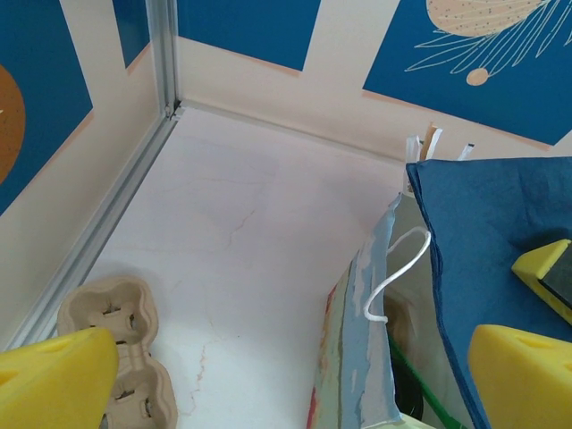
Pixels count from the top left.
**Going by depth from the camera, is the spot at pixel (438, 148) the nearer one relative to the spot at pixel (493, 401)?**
No

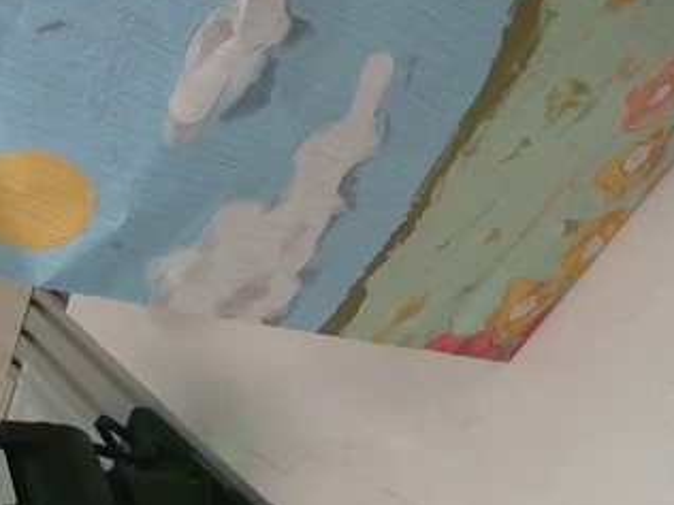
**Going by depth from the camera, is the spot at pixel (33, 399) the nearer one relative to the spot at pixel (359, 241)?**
No

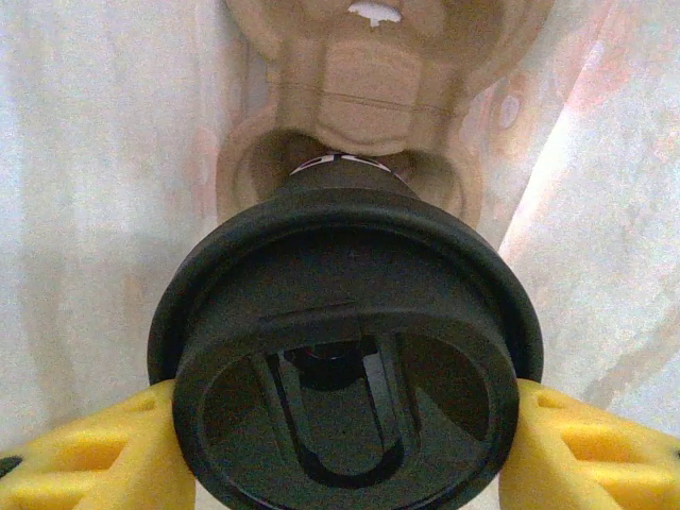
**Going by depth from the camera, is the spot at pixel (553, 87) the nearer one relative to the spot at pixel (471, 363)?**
No

